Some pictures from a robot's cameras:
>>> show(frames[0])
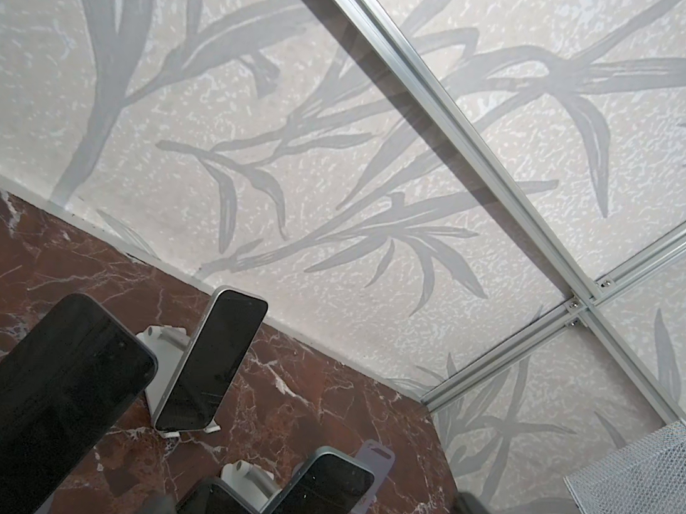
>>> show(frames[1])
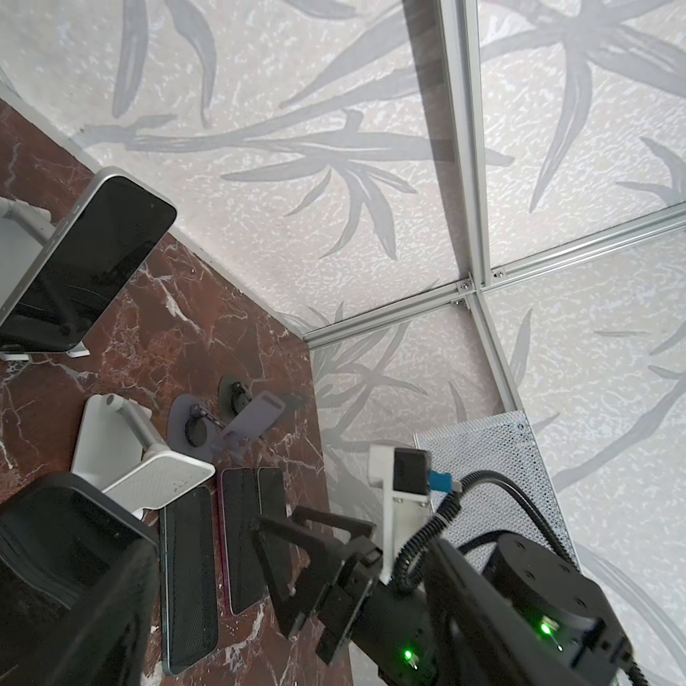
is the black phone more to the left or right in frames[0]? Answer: left
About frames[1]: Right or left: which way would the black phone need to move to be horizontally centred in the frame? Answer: right
